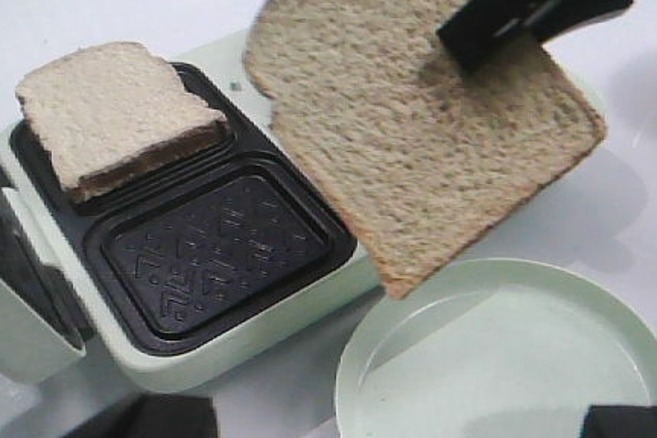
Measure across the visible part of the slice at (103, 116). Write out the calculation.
Physical span ≈ 9.8 cm
Edges: (42, 144), (180, 81)
Span in the image = √((180 − 42)² + (144 − 81)²) = 152 px
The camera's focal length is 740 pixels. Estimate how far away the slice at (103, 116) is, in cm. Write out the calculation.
Distance = focal length × physical span ÷ span in the image = 740 × 9.8 ÷ 152 = 47.7 cm
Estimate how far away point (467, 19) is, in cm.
27.8
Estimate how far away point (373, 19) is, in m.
0.30
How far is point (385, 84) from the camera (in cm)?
29.9
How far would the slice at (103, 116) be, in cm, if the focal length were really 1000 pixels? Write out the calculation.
Distance = focal length × physical span ÷ span in the image = 1000 × 9.8 ÷ 152 = 64.5 cm
